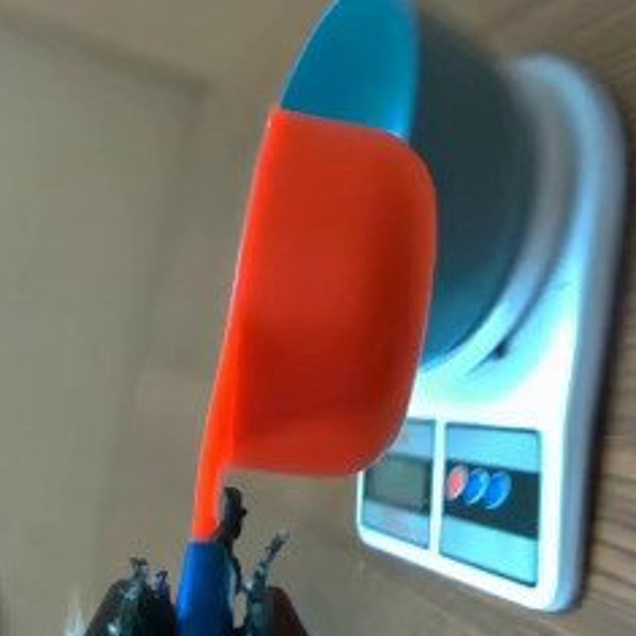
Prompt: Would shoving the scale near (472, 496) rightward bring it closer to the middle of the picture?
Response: no

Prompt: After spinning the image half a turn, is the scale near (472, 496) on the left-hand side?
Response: yes

